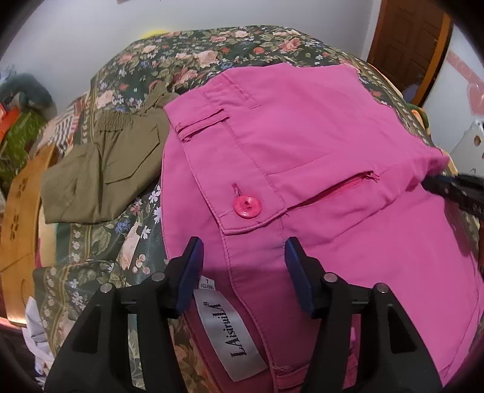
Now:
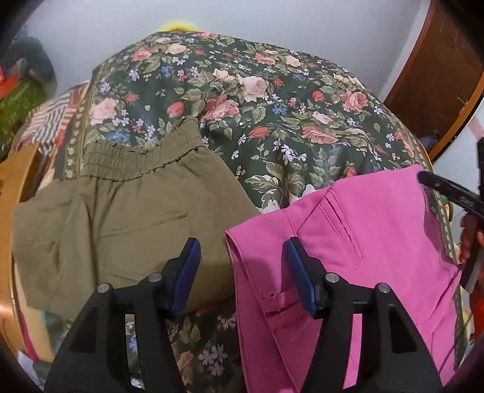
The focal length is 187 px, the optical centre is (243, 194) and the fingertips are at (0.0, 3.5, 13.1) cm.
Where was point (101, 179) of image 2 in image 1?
[107, 131]
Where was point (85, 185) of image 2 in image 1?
[97, 137]
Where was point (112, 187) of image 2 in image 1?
[115, 135]
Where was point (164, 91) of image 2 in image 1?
[144, 76]
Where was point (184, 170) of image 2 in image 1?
[158, 109]
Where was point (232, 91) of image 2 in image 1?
[191, 64]
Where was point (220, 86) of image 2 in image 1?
[181, 63]
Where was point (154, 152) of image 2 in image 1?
[141, 109]
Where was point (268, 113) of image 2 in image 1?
[218, 70]
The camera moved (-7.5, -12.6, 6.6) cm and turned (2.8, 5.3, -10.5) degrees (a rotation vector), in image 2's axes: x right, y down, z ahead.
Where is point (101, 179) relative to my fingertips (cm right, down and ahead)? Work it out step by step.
Same point in image 1: (107, 131)
Lens distortion: too large to triangulate
Depth by eye ≈ 17.4 cm
Right of the camera ≈ -16.8 cm
Down from the camera ≈ -1.8 cm
From the fingertips = (right, down, depth) - fingertips = (-16.8, -1.8, 17.4) - (0.0, 3.5, 13.1) = (-16.8, -5.3, 4.3) cm
Between the fingers? no
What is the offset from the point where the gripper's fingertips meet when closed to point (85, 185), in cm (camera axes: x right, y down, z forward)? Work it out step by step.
Same point in image 1: (97, 137)
Lens distortion: too large to triangulate
Depth by eye ≈ 16.3 cm
Right of the camera ≈ -18.8 cm
Down from the camera ≈ -1.1 cm
From the fingertips = (right, down, depth) - fingertips = (-18.8, -1.1, 16.3) - (0.0, 3.5, 13.1) = (-18.8, -4.6, 3.2) cm
Between the fingers? no
